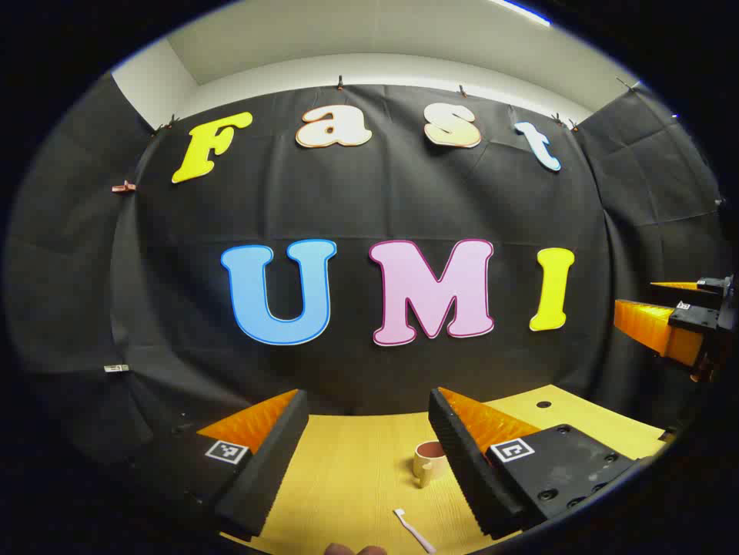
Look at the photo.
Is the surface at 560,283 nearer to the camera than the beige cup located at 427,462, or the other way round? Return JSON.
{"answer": "beige cup located at 427,462"}

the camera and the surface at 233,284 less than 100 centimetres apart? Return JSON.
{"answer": true}

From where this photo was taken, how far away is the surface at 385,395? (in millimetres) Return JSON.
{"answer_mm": 658}

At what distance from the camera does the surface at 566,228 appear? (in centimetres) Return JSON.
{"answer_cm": 65.9}

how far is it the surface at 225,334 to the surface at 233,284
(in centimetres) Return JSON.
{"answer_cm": 17.3}

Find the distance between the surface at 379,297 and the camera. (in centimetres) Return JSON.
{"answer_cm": 64.3}

